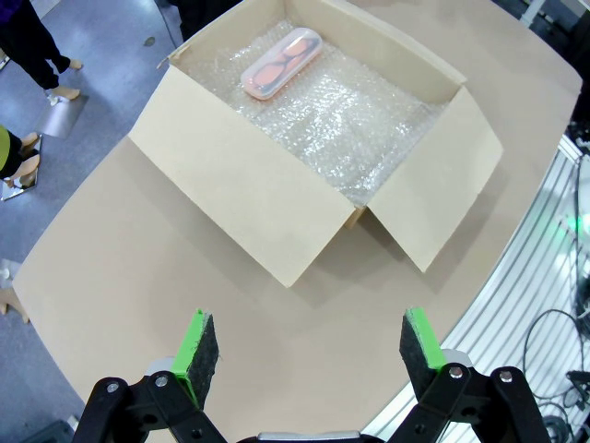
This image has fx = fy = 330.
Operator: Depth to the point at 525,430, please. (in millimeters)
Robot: 62
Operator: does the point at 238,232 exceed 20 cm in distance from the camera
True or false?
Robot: True
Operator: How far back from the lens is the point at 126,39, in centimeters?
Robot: 184.5
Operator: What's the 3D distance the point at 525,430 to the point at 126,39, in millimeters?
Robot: 2545
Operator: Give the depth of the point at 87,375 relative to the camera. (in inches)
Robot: 16.8
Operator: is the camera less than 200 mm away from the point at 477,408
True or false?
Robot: True
